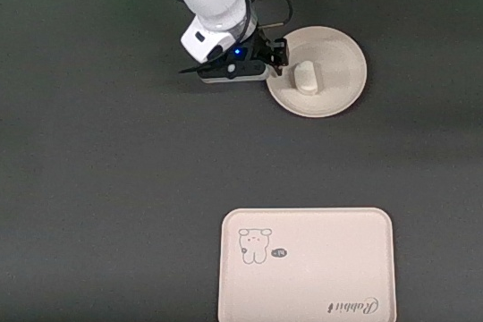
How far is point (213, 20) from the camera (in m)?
0.887
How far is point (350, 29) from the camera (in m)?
1.187
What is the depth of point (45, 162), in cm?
111.9
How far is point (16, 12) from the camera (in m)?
1.241
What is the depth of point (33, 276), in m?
1.042
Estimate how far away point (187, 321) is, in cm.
100.8
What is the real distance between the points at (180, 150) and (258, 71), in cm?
26.9
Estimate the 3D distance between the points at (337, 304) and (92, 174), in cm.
51.5
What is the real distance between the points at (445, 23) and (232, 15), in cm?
50.3
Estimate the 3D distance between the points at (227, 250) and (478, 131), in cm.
51.9
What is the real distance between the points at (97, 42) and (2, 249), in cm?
44.5
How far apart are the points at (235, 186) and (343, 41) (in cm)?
36.0
